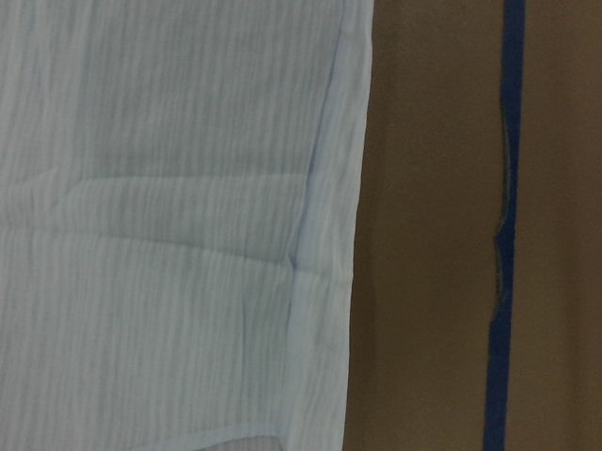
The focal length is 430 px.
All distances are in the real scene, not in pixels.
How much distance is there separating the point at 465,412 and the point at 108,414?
169 millimetres

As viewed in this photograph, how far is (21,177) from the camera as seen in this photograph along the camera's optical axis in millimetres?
208

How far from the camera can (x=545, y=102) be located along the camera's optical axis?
198 millimetres

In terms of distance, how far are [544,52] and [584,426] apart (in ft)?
0.570

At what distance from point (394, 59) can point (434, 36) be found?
2.1cm

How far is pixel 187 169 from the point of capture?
20.6 cm

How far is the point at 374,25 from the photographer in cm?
20.2

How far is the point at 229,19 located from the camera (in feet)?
0.670

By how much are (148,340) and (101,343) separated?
23 mm

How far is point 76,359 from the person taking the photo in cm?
20.9

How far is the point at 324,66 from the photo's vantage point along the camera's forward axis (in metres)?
0.203

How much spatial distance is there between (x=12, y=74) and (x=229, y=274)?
0.142m

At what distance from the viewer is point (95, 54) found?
0.206m

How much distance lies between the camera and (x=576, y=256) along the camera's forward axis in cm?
19.9

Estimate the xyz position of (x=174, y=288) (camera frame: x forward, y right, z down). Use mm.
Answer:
(207, -61, 31)

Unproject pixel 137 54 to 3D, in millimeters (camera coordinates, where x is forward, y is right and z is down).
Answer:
(206, -78, -80)

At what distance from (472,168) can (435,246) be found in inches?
1.57

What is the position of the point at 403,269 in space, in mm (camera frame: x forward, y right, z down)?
(203, 47, 21)
